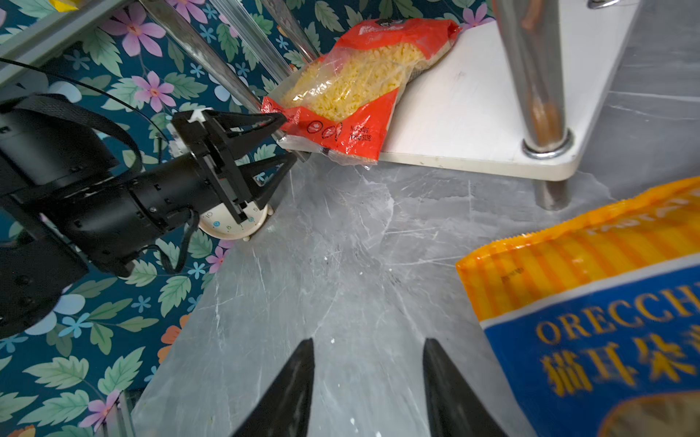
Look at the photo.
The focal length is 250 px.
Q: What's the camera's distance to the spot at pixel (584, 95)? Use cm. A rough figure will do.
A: 18
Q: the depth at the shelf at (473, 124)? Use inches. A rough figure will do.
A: 9
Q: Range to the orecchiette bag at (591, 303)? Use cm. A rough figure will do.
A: 13
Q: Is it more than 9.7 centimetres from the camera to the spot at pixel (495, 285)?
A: yes
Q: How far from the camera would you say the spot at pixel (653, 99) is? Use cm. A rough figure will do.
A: 21
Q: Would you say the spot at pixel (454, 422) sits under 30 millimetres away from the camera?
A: no
